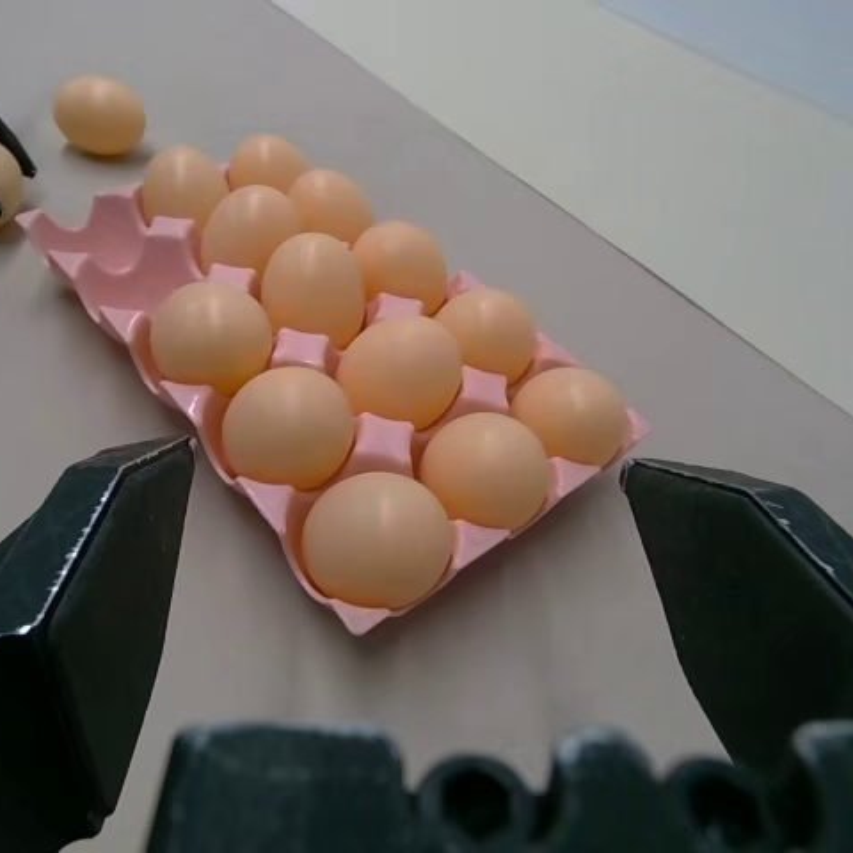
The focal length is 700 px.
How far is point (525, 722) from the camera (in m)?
0.195
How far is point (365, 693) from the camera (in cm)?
19.9
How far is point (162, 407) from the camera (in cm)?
27.8
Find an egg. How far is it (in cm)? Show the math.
Location: (377, 537)
Endpoints: (301, 541), (452, 541)
Apparent size = 452 - 301 = 151 px
Actual size: about 4.3 cm
Distance from the camera = focal length * actual size / apparent size = 700 * 4.3 / 151 = 19.9 cm
